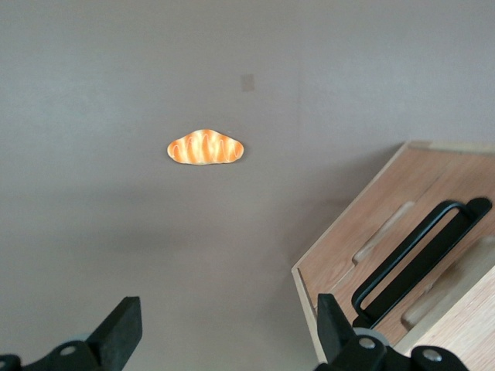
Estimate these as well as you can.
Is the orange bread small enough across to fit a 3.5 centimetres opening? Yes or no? No
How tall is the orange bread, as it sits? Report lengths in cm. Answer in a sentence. Its top is 3.4 centimetres up.
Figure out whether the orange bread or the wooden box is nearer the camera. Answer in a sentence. The wooden box is closer.
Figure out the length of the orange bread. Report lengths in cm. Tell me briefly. 13.3 centimetres, roughly.
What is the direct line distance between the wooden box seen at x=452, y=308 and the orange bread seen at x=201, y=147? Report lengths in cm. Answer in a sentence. The distance is about 41.0 centimetres.
